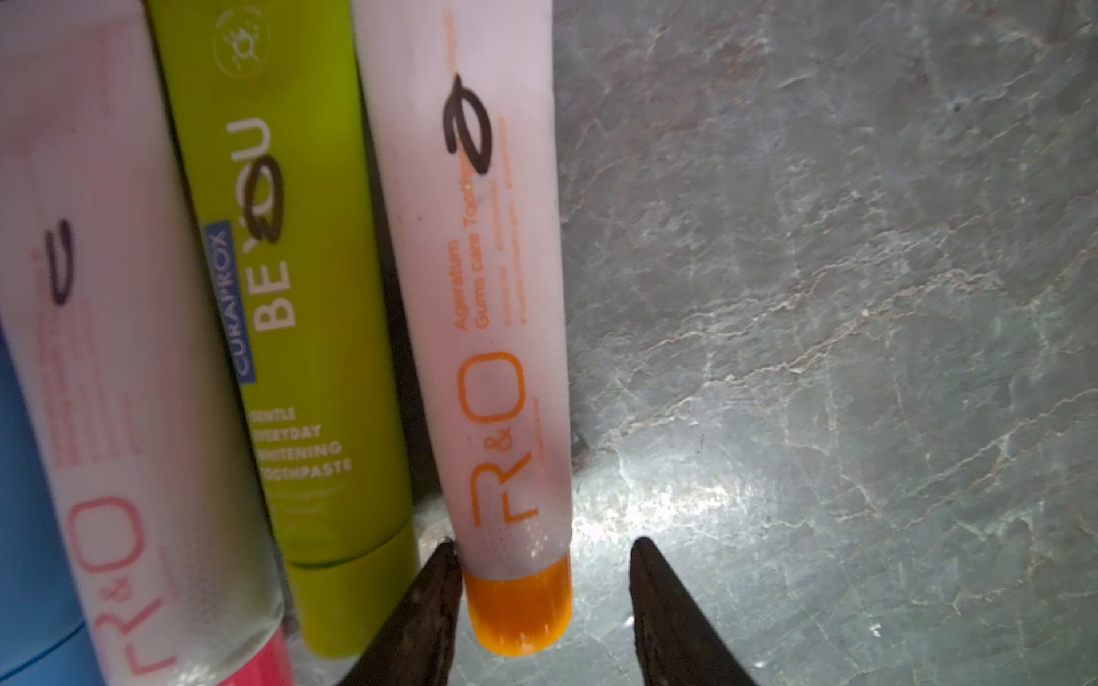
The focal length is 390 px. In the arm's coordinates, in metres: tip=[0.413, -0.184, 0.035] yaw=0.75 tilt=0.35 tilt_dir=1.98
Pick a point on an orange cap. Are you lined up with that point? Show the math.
Orange cap: pixel (516, 605)
Where the gripper would land: (545, 558)
Gap right in the picture ≈ -0.008 m
Gap up in the picture ≈ -0.005 m
Picture right, in the arm's axes = (cos(yaw), sin(yaw)) = (cos(0.75), sin(0.75)) = (0.732, 0.682)
Picture up, in the arm's axes = (-sin(yaw), cos(yaw)) = (-0.682, 0.732)
Move = gap right × picture right + gap up × picture up = -0.008 × (0.732, 0.682) + (-0.005) × (-0.682, 0.732) = (-0.002, -0.009) m
Target = tip + move = (0.413, -0.184) + (-0.002, -0.009) = (0.411, -0.193) m
Distance to move = √((-0.002)² + (-0.009)²) = 0.009 m
Lined up (within 0.02 m)? 0.009 < 0.02, so yes
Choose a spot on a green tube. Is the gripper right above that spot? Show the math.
Green tube: pixel (309, 357)
Where the gripper would land: (545, 558)
Gap right in the picture ≈ -0.051 m
Gap up in the picture ≈ 0.048 m
Picture right, in the arm's axes = (cos(yaw), sin(yaw)) = (cos(0.75), sin(0.75)) = (0.732, 0.682)
Picture up, in the arm's axes = (-sin(yaw), cos(yaw)) = (-0.682, 0.732)
Move = gap right × picture right + gap up × picture up = -0.051 × (0.732, 0.682) + 0.048 × (-0.682, 0.732) = (-0.070, 0.000) m
Target = tip + move = (0.413, -0.184) + (-0.070, 0.000) = (0.343, -0.184) m
Distance to move = √((-0.070)² + 0.000²) = 0.070 m
Lined up (within 0.02 m)? 0.070 ≥ 0.02, so no
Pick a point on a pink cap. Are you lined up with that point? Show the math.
Pink cap: pixel (268, 666)
Where the gripper would land: (545, 558)
Gap right in the picture ≈ -0.070 m
Gap up in the picture ≈ -0.027 m
Picture right, in the arm's axes = (cos(yaw), sin(yaw)) = (cos(0.75), sin(0.75)) = (0.732, 0.682)
Picture up, in the arm's axes = (-sin(yaw), cos(yaw)) = (-0.682, 0.732)
Move = gap right × picture right + gap up × picture up = -0.070 × (0.732, 0.682) + (-0.027) × (-0.682, 0.732) = (-0.033, -0.068) m
Target = tip + move = (0.413, -0.184) + (-0.033, -0.068) = (0.380, -0.252) m
Distance to move = √((-0.033)² + (-0.068)²) = 0.076 m
Lined up (within 0.02 m)? 0.076 ≥ 0.02, so no
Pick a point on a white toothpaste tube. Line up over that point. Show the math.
White toothpaste tube: pixel (475, 267)
Where the gripper would land: (545, 558)
Gap right in the picture ≈ -0.015 m
Gap up in the picture ≈ 0.066 m
Picture right, in the arm's axes = (cos(yaw), sin(yaw)) = (cos(0.75), sin(0.75)) = (0.732, 0.682)
Picture up, in the arm's axes = (-sin(yaw), cos(yaw)) = (-0.682, 0.732)
Move = gap right × picture right + gap up × picture up = -0.015 × (0.732, 0.682) + 0.066 × (-0.682, 0.732) = (-0.056, 0.038) m
Target = tip + move = (0.413, -0.184) + (-0.056, 0.038) = (0.357, -0.146) m
Distance to move = √((-0.056)² + 0.038²) = 0.068 m
Lined up already (within 0.02 m)? 0.068 ≥ 0.02, so no
